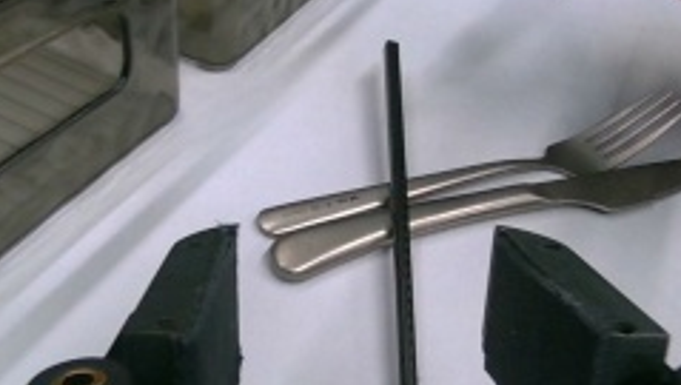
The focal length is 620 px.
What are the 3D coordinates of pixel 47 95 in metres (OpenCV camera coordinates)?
(-0.119, -0.039, 0.248)

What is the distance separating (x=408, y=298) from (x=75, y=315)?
103 millimetres

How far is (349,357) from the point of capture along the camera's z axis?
0.601ft

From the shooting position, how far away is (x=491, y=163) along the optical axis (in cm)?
25.5

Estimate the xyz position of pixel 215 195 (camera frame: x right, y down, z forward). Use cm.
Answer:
(-4.6, 0.1, 22.3)

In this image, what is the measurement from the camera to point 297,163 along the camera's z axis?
0.243 metres

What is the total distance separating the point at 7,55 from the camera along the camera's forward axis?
0.518 ft

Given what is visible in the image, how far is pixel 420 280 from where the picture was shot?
0.210 m

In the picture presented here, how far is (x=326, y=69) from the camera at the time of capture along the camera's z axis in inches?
11.62

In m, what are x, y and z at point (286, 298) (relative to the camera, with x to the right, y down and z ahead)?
(-0.018, 0.034, 0.196)

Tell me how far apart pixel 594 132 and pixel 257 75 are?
0.497ft

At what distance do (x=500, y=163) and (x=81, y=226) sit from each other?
16.2cm

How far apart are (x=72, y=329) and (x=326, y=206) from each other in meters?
0.094

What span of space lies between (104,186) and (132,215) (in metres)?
0.018

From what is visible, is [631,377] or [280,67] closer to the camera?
[631,377]

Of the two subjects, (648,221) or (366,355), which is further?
(648,221)

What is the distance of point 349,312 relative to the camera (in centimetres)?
19.5

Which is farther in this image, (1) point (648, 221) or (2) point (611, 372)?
(1) point (648, 221)

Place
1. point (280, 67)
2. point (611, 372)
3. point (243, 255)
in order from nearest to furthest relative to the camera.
point (611, 372), point (243, 255), point (280, 67)

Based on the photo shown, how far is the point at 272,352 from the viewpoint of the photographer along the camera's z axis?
0.180 meters

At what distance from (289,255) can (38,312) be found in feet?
0.256

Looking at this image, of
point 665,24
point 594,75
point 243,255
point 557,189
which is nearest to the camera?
point 243,255

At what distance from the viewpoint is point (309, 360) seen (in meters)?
0.180
